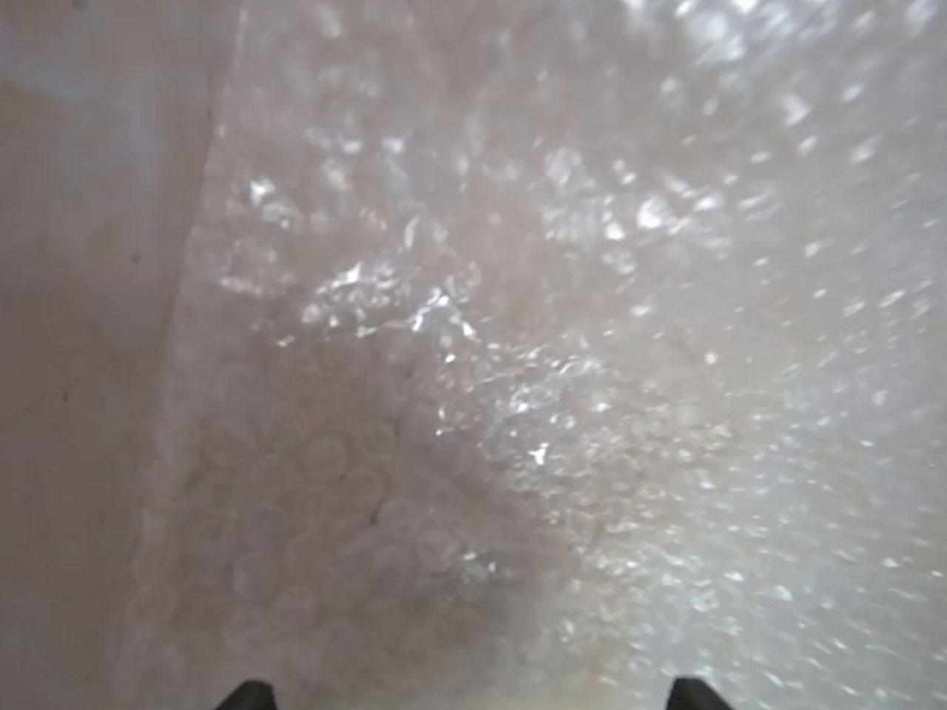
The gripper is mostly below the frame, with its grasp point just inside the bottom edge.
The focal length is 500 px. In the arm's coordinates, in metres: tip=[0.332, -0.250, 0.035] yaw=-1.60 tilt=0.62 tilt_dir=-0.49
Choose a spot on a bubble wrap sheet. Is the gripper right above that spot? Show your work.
Bubble wrap sheet: pixel (671, 314)
Spot straight below the gripper: (438, 664)
Error right in the image ≈ 0.063 m
Error up in the image ≈ 0.081 m
Image right, in the arm's axes = (cos(yaw), sin(yaw)) = (cos(-1.60), sin(-1.60)) = (-0.029, -1.000)
Image up, in the arm's axes = (-sin(yaw), cos(yaw)) = (1.000, -0.029)
Move = error right · image right + error up · image up = 0.063 · (-0.029, -1.000) + 0.081 · (1.000, -0.029) = (0.079, -0.065) m
New position = tip + move = (0.332, -0.250) + (0.079, -0.065) = (0.411, -0.315) m
Distance to move = √(0.079² + (-0.065)²) = 0.102 m
Lined up (within 0.02 m)? 0.102 ≥ 0.02, so no
